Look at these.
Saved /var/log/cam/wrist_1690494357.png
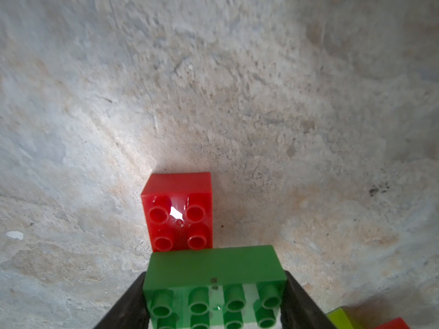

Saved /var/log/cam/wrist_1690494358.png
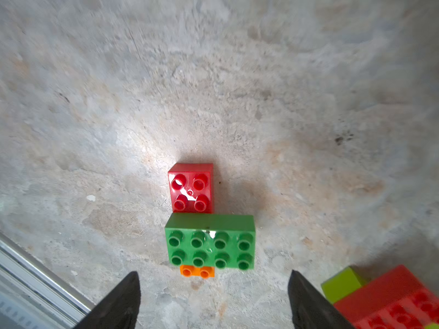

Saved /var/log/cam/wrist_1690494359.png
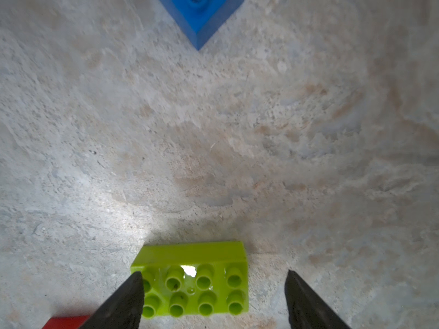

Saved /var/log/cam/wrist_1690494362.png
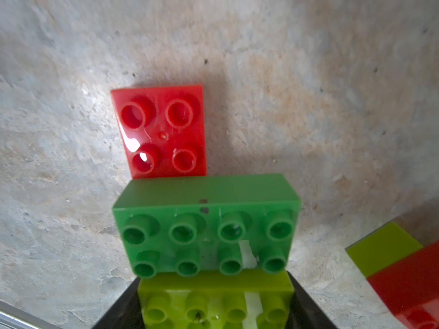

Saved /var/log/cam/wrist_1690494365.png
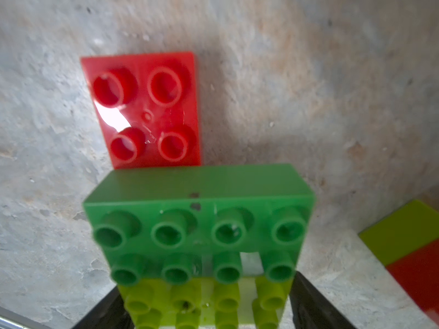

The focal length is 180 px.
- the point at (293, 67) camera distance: 3 in
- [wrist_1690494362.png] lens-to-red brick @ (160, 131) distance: 3 in
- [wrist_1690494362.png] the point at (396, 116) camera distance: 4 in
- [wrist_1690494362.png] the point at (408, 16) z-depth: 3 in
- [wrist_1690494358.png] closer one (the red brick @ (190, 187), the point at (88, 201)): The red brick @ (190, 187)
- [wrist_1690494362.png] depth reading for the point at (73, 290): 5 in
